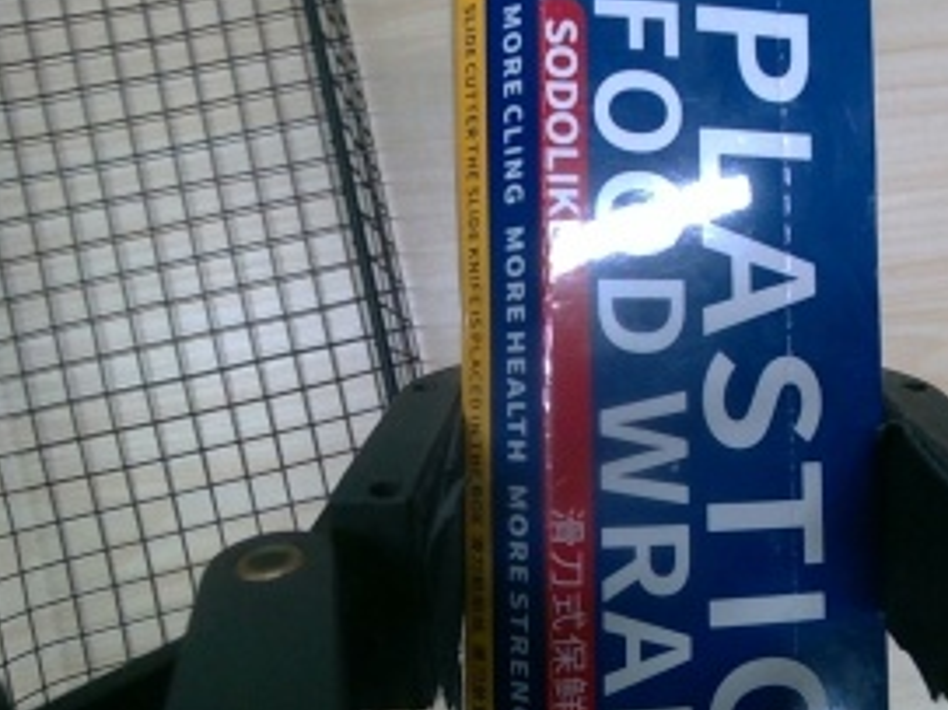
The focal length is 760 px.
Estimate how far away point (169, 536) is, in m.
0.263
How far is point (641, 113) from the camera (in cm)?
8.4
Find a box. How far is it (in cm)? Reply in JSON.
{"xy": [676, 645], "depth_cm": 8.2}
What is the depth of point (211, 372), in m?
0.264
